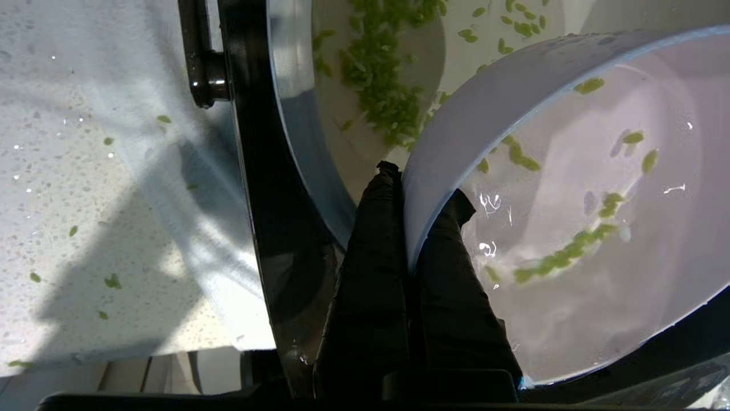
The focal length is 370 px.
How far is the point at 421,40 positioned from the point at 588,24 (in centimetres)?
11.0

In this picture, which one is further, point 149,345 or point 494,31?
point 149,345

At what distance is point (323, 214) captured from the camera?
0.139m

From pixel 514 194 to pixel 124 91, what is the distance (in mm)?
246

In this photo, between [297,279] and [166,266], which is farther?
[166,266]

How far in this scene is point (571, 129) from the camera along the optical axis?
144mm

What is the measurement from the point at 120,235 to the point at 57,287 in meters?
0.062

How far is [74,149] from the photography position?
247mm

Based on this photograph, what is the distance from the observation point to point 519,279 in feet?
0.568

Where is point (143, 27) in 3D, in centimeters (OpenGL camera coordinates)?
(-13.8, 11.5, -23.0)

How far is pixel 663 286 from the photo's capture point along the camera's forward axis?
0.523ft

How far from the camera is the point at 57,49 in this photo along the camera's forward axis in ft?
0.730

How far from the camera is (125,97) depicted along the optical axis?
243 millimetres

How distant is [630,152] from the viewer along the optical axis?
147 mm

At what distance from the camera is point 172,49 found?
23.9 cm

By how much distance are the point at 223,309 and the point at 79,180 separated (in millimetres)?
150

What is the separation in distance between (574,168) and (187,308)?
0.312 m

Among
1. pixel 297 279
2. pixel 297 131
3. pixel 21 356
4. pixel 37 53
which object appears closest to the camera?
pixel 297 131

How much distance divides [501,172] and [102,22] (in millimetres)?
247

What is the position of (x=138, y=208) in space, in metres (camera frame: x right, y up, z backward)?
(-0.167, 0.002, -0.275)

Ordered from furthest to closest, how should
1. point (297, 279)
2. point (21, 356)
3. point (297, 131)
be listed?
point (21, 356), point (297, 279), point (297, 131)

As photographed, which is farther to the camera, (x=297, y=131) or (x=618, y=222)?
(x=618, y=222)

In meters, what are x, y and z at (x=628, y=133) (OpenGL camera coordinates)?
(0.102, 0.030, -0.143)
